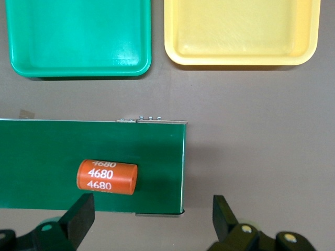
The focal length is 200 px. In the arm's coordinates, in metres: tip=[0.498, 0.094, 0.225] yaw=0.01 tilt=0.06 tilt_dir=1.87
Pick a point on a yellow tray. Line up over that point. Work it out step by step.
Yellow tray: pixel (308, 53)
Spot straight below the gripper: (163, 157)
Gap right in the image ~ 0.256 m
Gap up in the image ~ 0.175 m
Image right, in the arm's axes = (cos(yaw), sin(yaw)) = (cos(0.01), sin(0.01)) = (1.000, 0.010)
Image up, in the arm's axes = (-sin(yaw), cos(yaw)) = (-0.010, 1.000)
Move = gap right * image right + gap up * image up = 0.256 * (1.000, 0.010) + 0.175 * (-0.010, 1.000) = (0.254, 0.178) m
Goal = tip + move = (0.498, 0.094) + (0.254, 0.178) = (0.752, 0.272) m
Distance to move = sqrt(0.254**2 + 0.178**2) = 0.310 m
Lined up before moving (within 0.02 m)? 0.310 >= 0.02, so no
